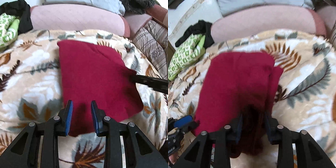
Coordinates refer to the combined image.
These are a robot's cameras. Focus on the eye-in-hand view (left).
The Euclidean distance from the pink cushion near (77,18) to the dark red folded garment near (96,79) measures 15.6 inches.
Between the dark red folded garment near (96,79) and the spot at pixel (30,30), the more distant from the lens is the spot at pixel (30,30).
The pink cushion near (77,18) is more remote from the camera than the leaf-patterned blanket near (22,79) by 6.3 inches.
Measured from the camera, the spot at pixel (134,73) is 7.4 inches away.
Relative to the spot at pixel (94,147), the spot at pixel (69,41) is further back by 3.8 inches.
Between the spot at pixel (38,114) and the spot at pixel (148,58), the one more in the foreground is the spot at pixel (38,114).
